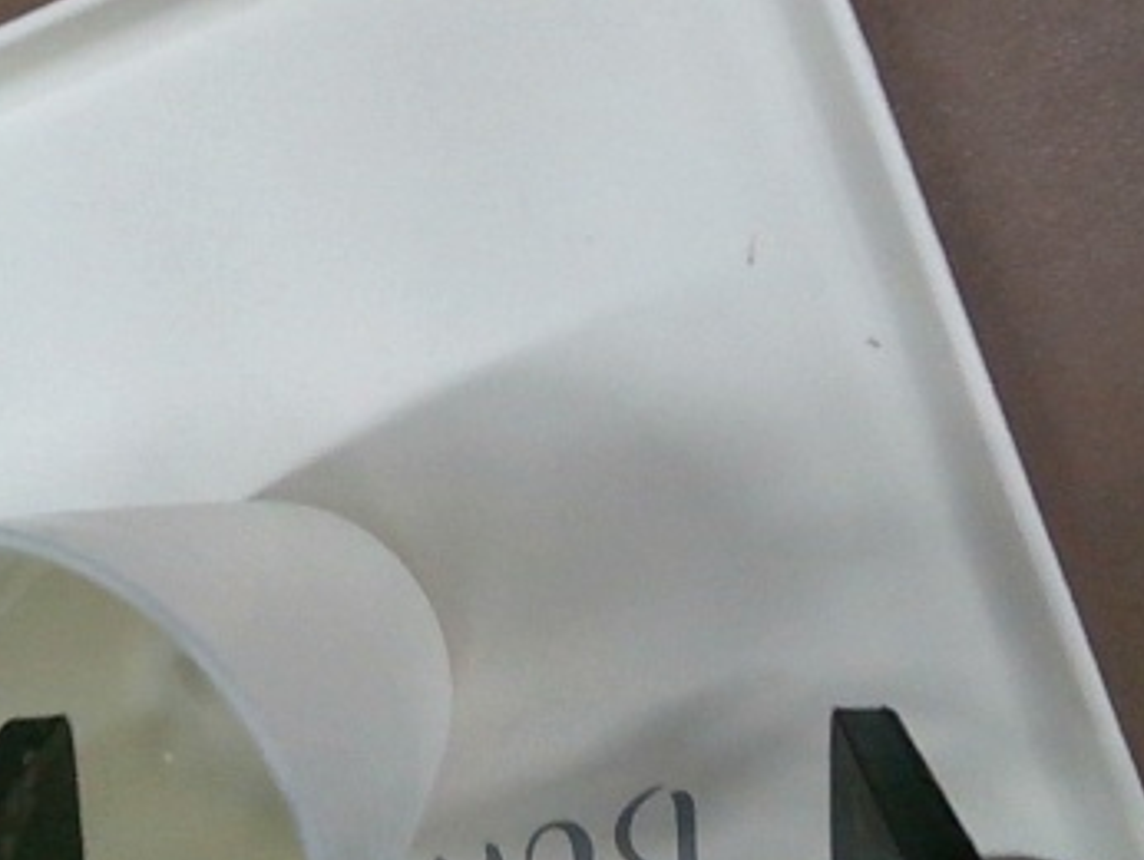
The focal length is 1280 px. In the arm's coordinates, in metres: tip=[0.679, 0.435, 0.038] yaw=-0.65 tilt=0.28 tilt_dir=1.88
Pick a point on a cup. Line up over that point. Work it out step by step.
Cup: pixel (239, 656)
Spot straight below the gripper: (452, 732)
Error right in the picture ~ -0.013 m
Error up in the picture ~ 0.018 m
Picture right, in the arm's axes = (cos(yaw), sin(yaw)) = (cos(-0.65), sin(-0.65)) = (0.796, -0.605)
Picture up, in the arm's axes = (-sin(yaw), cos(yaw)) = (0.605, 0.796)
Move = error right * picture right + error up * picture up = -0.013 * (0.796, -0.605) + 0.018 * (0.605, 0.796) = (0.001, 0.022) m
Target = tip + move = (0.679, 0.435) + (0.001, 0.022) = (0.680, 0.457) m
Length of the move = sqrt(0.001**2 + 0.022**2) = 0.022 m
Lined up before the move (within 0.02 m)? 0.022 >= 0.02, so no
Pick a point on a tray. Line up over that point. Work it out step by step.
Tray: pixel (467, 210)
Spot straight below the gripper: (452, 732)
Error right in the picture ~ -0.008 m
Error up in the picture ~ 0.070 m
Picture right, in the arm's axes = (cos(yaw), sin(yaw)) = (cos(-0.65), sin(-0.65)) = (0.796, -0.605)
Picture up, in the arm's axes = (-sin(yaw), cos(yaw)) = (0.605, 0.796)
Move = error right * picture right + error up * picture up = -0.008 * (0.796, -0.605) + 0.070 * (0.605, 0.796) = (0.036, 0.061) m
Target = tip + move = (0.679, 0.435) + (0.036, 0.061) = (0.715, 0.496) m
Length of the move = sqrt(0.036**2 + 0.061**2) = 0.071 m
Lined up before the move (within 0.02 m)? 0.071 >= 0.02, so no
